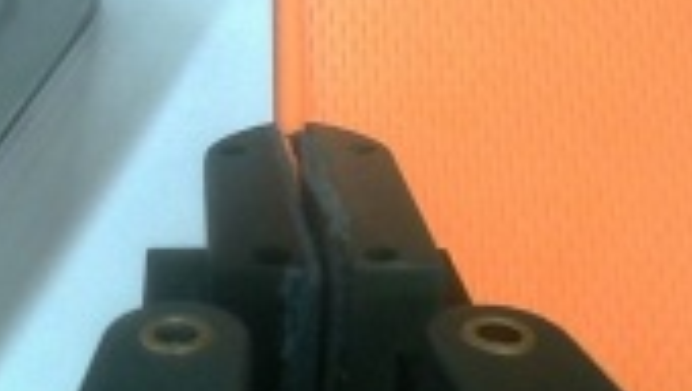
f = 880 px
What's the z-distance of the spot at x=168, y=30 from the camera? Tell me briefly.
From the lens, the spot at x=168, y=30 is about 21.8 centimeters away.
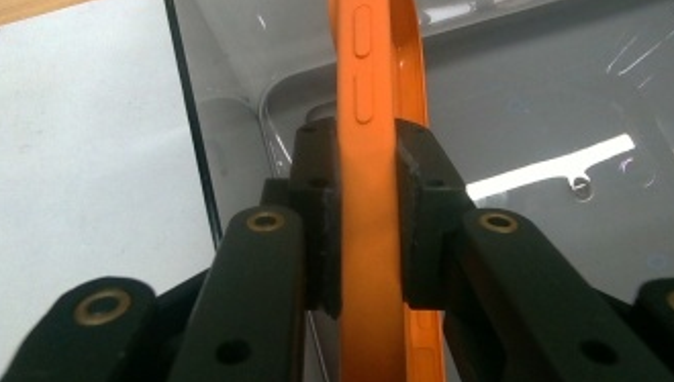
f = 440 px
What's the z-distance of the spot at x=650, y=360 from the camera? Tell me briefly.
From the lens, the spot at x=650, y=360 is about 5.1 centimeters away.
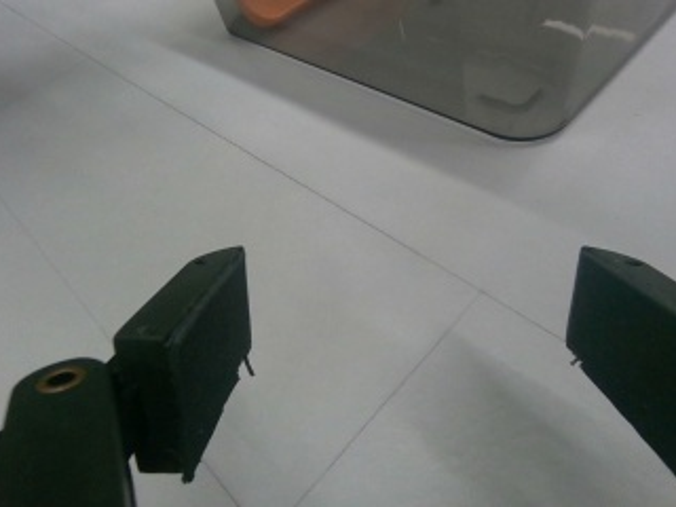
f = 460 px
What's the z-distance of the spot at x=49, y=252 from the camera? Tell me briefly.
From the lens, the spot at x=49, y=252 is about 20.1 centimeters away.
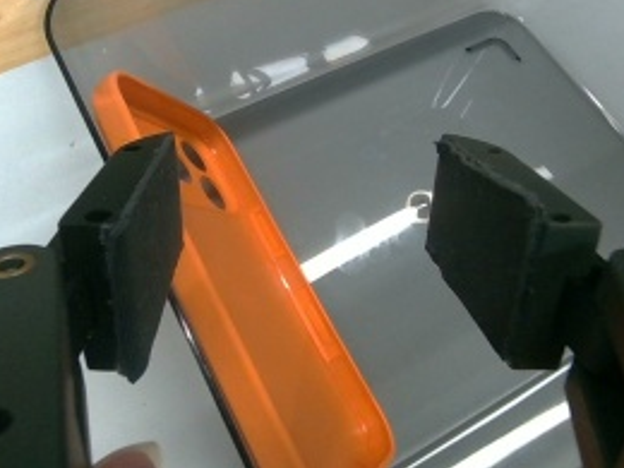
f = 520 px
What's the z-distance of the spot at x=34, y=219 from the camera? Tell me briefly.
From the lens, the spot at x=34, y=219 is about 21.2 centimeters away.
